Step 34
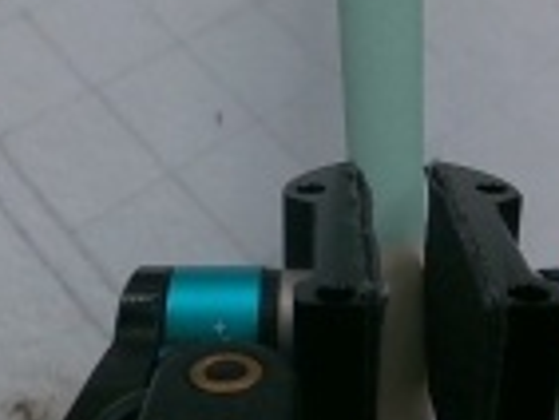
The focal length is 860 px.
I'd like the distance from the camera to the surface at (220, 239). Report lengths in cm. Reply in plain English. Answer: The surface at (220, 239) is at a depth of 14.6 cm.
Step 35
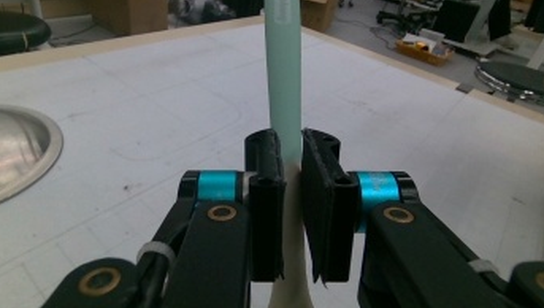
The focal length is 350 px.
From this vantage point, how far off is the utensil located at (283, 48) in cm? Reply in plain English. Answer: In this image, the depth of the utensil located at (283, 48) is roughly 11.1 cm.
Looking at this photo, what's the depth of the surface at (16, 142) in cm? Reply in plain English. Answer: From the look of it, the surface at (16, 142) is 26.5 cm from the camera.
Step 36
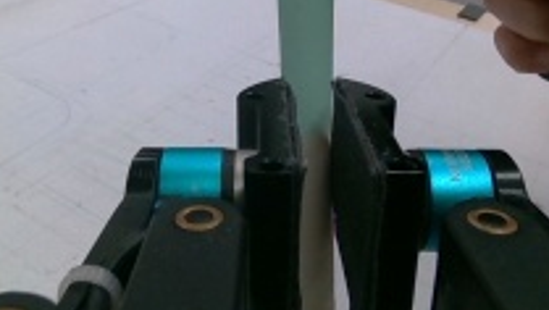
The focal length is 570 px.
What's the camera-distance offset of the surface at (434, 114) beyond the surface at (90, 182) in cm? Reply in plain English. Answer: Compared with the surface at (90, 182), the surface at (434, 114) is farther from the lens by 9.6 cm.
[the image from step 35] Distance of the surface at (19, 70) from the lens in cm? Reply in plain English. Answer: In camera coordinates, the surface at (19, 70) has a depth of 37.1 cm.
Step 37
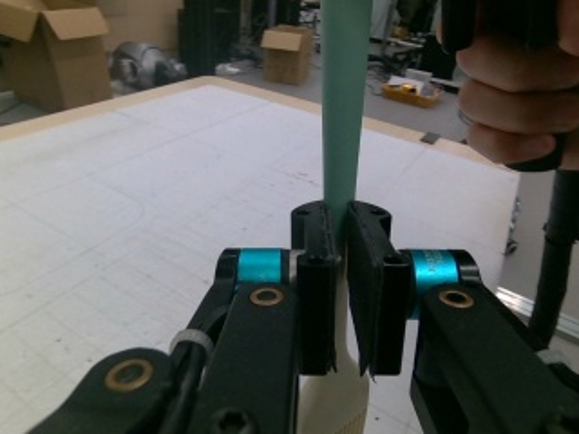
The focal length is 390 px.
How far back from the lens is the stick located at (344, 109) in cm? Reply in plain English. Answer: From the viewpoint of this photo, the stick located at (344, 109) is 8.7 cm away.
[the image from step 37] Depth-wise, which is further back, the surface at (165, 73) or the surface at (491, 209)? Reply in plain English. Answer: Between the surface at (165, 73) and the surface at (491, 209), the one lying at greater depth is the surface at (165, 73).
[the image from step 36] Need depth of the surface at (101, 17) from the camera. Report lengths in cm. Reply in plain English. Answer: From the lens, the surface at (101, 17) is about 46.6 cm away.
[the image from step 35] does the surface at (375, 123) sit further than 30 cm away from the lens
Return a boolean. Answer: true
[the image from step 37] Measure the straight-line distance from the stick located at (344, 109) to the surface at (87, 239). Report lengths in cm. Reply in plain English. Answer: The direct distance between the stick located at (344, 109) and the surface at (87, 239) works out to 28.2 cm.
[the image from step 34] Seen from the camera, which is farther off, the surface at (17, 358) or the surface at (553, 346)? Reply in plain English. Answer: Looking at the surface at (17, 358) and the surface at (553, 346), the one further back is the surface at (17, 358).
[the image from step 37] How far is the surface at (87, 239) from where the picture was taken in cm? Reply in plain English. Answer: The surface at (87, 239) sits 30.9 cm from the camera.
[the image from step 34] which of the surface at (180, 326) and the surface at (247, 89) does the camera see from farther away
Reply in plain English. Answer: Comparing how far the surface at (180, 326) and the surface at (247, 89) are from the camera, the farther is the surface at (247, 89).
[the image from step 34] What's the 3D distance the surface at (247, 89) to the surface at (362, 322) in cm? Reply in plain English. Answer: distance from the surface at (247, 89) to the surface at (362, 322) is roughly 9.7 cm
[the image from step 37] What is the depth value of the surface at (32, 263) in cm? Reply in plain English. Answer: The scene depth at the surface at (32, 263) is 28.3 cm.
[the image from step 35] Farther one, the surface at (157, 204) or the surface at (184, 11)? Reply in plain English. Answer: Seen from the camera, of the surface at (157, 204) and the surface at (184, 11) the further one is the surface at (184, 11).
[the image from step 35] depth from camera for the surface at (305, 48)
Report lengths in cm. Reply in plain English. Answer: The surface at (305, 48) sits 59.4 cm from the camera.
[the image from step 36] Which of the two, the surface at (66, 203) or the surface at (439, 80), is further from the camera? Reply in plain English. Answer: Between the surface at (66, 203) and the surface at (439, 80), the one lying at greater depth is the surface at (439, 80).
